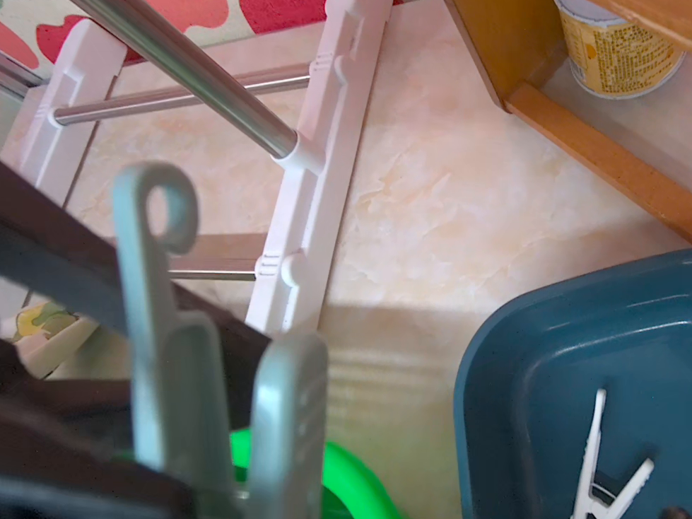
- How far is the spot at 495,375 from me, looking through this camera (mm)? Return JSON.
- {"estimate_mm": 244}
- How far is the white clothespin seen at 596,483 from me, looking through this camera (mm)? Return JSON.
- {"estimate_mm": 226}
- How far is the spot at 622,466 from me, looking through this camera (mm)? Return JSON.
- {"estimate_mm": 222}
